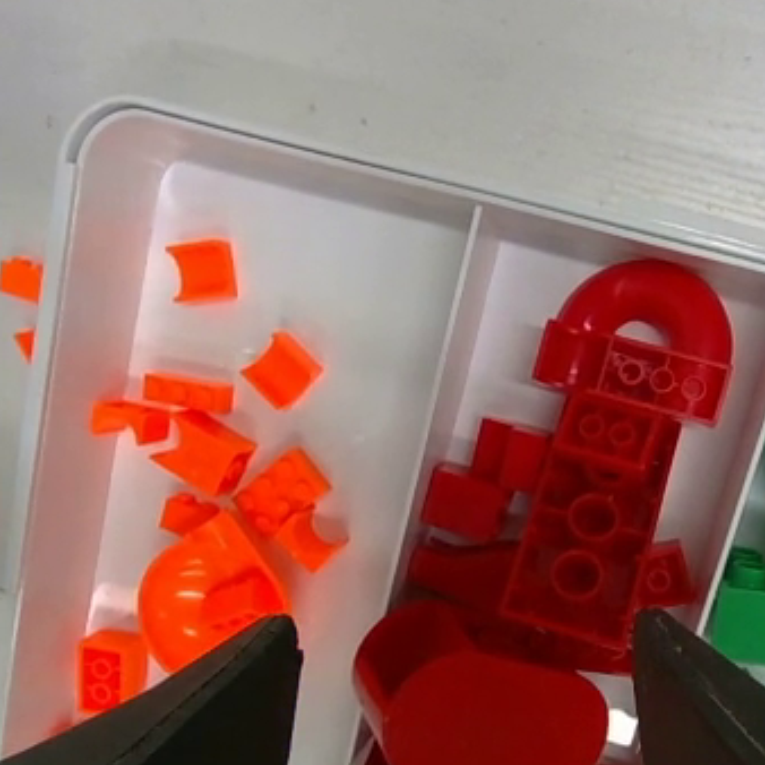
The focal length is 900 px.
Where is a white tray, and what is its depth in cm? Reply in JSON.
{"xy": [424, 284], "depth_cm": 25.0}
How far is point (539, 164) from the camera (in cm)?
24.6
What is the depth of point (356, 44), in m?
0.247
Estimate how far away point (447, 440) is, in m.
0.250
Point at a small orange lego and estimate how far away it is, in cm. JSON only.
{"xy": [112, 655], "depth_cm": 27.2}
